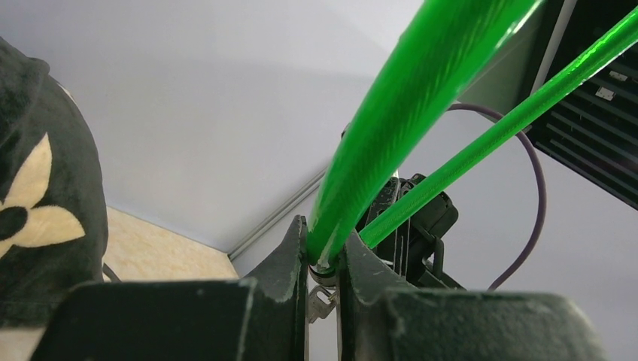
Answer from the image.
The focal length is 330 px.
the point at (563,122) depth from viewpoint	2324 millimeters.
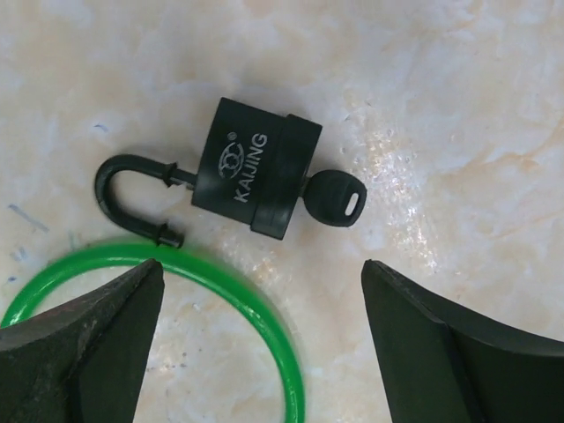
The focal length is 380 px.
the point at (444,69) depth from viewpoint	185 millimeters.
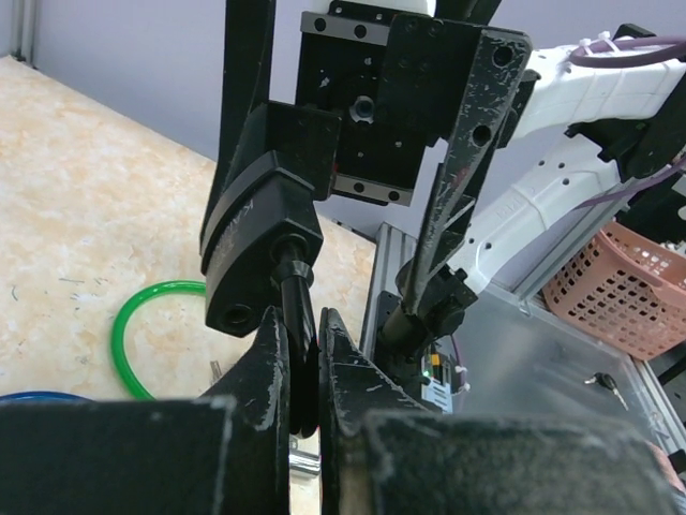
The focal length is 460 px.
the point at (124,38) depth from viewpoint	764 millimeters.
